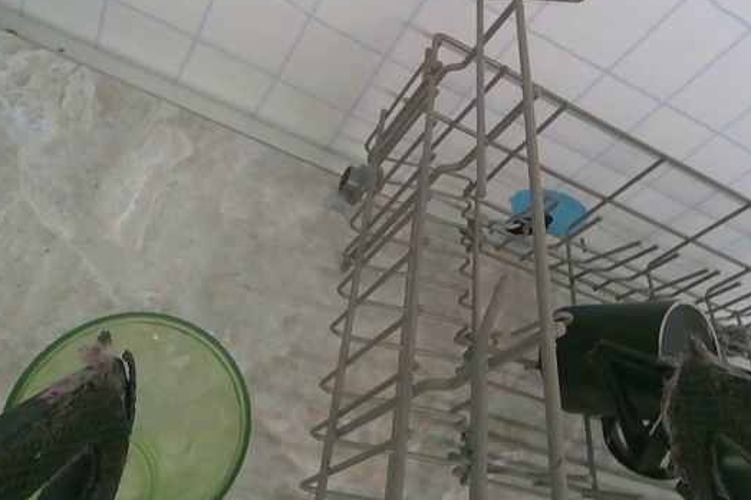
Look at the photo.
- What distance lies between the tines at (549, 367) and the tips of the gripper?
a: 6 cm
b: 17 cm
c: 10 cm
d: 30 cm
- c
